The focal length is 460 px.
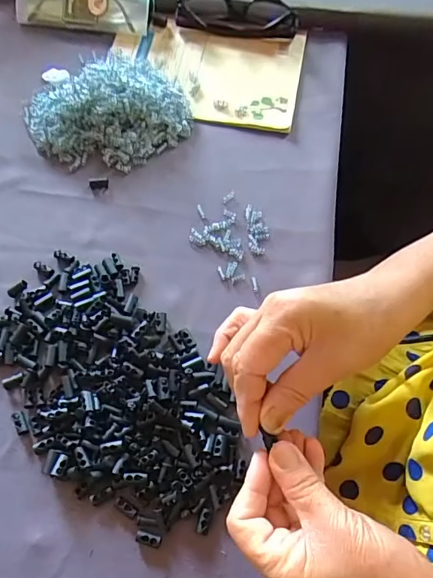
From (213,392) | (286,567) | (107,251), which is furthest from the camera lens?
(107,251)

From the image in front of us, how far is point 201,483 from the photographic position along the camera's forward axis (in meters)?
0.325

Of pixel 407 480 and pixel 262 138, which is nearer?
pixel 407 480

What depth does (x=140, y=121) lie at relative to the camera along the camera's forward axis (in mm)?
483

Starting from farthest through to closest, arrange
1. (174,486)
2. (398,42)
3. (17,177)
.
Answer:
(398,42), (17,177), (174,486)

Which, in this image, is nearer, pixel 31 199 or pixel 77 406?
pixel 77 406

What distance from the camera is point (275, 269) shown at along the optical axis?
0.429 metres

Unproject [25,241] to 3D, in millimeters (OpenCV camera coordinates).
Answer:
(-183, -44, 436)

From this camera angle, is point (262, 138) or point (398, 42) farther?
point (398, 42)

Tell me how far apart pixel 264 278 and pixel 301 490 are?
0.207m

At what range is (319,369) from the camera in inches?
10.59

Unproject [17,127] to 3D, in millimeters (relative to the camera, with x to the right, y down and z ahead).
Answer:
(-211, -166, 500)

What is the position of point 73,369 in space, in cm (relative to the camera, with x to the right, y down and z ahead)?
(-11.9, 6.7, 36.5)

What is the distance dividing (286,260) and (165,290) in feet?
0.376

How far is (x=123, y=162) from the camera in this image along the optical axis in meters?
0.477

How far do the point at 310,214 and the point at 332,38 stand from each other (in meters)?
0.235

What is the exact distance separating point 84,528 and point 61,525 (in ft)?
0.059

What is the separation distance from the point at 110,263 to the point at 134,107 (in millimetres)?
165

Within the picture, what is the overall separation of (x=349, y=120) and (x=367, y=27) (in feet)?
0.345

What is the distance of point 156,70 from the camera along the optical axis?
0.542m

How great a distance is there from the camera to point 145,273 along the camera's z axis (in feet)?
1.372

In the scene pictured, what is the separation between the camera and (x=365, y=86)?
60.3 cm

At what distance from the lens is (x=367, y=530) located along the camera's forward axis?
23.7 centimetres
